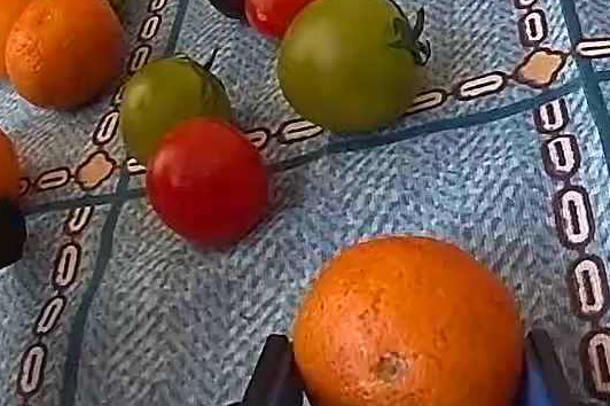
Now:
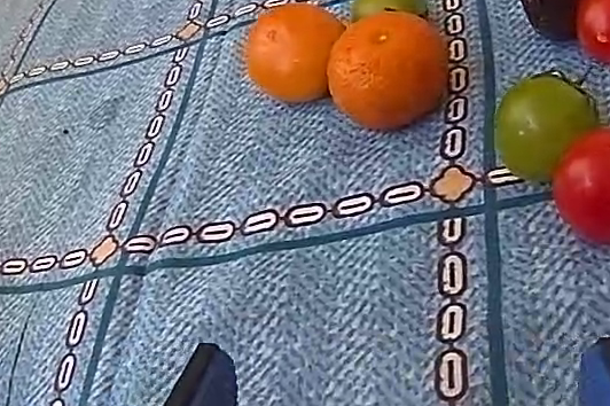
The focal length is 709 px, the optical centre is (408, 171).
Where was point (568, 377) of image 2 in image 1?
[133, 387]
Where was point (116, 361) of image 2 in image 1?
out of view
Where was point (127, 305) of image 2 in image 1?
out of view
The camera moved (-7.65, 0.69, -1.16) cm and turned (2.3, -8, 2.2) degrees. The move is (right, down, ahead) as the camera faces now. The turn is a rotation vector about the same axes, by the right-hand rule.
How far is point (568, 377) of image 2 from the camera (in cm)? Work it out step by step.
In image 1: (133, 387)
Lens distortion: too large to triangulate
Estimated depth ≈ 16.0 cm
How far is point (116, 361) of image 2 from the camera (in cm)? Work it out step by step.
In image 1: out of view, so can't triangulate
Estimated depth ≈ 20.3 cm
